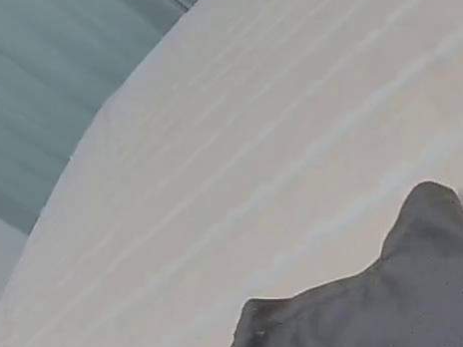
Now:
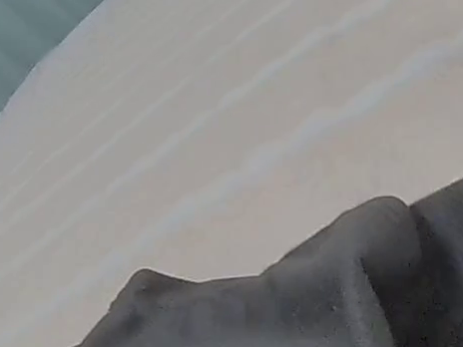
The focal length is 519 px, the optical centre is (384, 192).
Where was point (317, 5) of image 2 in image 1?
[411, 33]
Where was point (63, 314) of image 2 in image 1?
[205, 337]
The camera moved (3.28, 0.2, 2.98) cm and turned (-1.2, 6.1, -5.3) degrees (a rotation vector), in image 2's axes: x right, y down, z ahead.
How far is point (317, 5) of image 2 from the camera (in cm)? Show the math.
Match in image 1: (411, 33)
Lens distortion: too large to triangulate
Depth by eye ≈ 30.3 cm
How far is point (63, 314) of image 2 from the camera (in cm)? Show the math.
Match in image 1: (205, 337)
Lens distortion: too large to triangulate
Depth by eye ≈ 26.2 cm
